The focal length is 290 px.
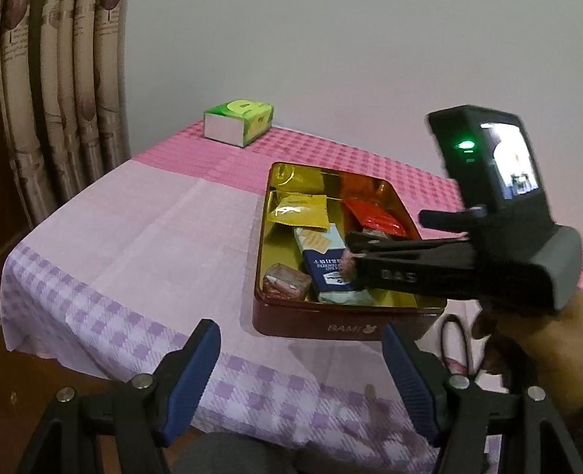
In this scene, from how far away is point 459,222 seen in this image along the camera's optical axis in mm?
138

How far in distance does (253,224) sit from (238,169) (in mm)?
148

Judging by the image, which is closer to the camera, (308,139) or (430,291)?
(430,291)

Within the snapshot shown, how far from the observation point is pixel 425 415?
2.53 inches

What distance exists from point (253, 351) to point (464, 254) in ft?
0.602

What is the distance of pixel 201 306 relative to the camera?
0.259 m

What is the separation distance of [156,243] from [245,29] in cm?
54.7

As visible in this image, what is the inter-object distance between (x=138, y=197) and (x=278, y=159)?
0.261 meters

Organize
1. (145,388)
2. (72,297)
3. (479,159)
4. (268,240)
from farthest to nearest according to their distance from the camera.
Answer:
(268,240), (72,297), (479,159), (145,388)

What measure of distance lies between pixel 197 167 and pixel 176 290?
25.9cm

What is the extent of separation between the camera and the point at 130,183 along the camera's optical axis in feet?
1.301

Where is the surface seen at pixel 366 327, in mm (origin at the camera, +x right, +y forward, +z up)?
(67, 242, -81)

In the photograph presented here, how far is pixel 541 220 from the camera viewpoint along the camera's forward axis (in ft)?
0.392

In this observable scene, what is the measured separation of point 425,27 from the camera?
1.406 feet

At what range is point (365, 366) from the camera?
0.235 m

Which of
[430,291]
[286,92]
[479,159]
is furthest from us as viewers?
[286,92]

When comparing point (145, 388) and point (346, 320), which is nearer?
point (145, 388)

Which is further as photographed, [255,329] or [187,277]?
[187,277]

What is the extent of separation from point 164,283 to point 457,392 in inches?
10.75

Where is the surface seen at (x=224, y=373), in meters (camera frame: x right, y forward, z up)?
(-0.056, 0.212, -0.111)

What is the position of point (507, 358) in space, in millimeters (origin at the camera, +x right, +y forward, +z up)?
(146, 140, -81)

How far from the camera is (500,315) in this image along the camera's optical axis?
121 mm

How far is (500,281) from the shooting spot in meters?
0.116
